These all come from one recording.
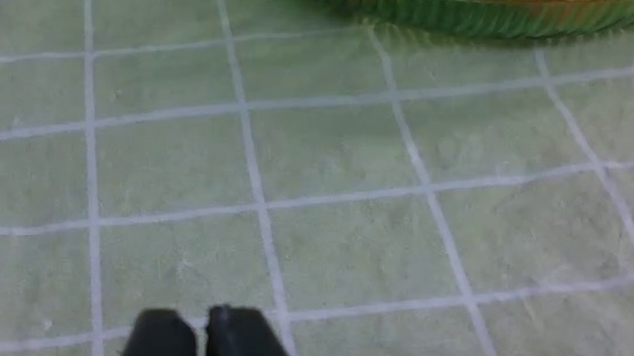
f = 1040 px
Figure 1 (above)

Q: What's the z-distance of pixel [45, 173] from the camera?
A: 298 millimetres
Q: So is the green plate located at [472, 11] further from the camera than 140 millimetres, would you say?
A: yes
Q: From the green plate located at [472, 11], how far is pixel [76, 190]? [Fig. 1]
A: 128 millimetres
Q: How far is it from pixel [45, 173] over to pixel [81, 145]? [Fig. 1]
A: 15 millimetres
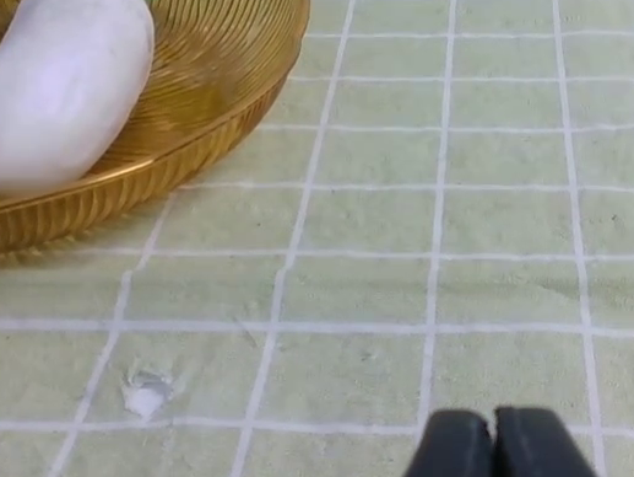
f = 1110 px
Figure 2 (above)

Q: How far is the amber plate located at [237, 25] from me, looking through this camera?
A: 472 millimetres
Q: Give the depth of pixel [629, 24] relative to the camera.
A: 489 millimetres
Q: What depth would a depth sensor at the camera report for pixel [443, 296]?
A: 350 millimetres
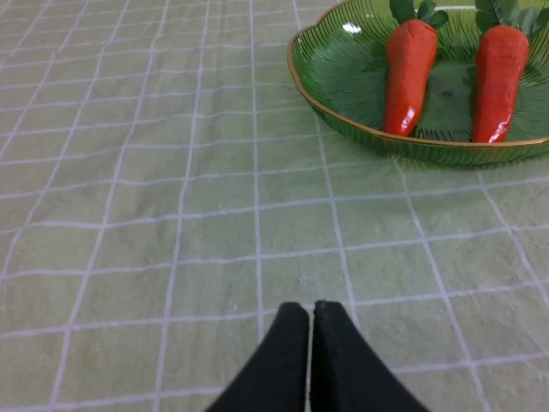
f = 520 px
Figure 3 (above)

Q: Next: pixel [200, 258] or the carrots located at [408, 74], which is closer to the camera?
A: pixel [200, 258]
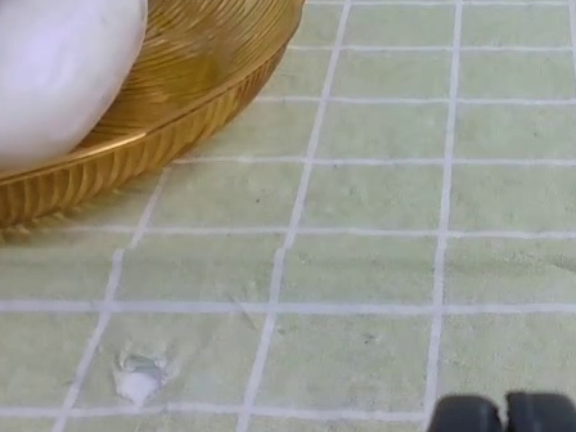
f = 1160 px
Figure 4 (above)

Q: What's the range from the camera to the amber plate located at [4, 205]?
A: 356 millimetres
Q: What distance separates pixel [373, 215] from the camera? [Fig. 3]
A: 310 millimetres
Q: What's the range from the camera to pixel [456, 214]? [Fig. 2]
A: 385 millimetres
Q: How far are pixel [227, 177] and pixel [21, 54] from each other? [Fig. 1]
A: 90 millimetres
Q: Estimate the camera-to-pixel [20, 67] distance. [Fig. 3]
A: 492 millimetres
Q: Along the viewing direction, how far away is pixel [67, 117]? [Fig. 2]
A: 375 millimetres
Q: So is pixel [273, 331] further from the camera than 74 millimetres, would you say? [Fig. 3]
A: yes
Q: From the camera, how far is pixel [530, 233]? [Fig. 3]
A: 289 millimetres
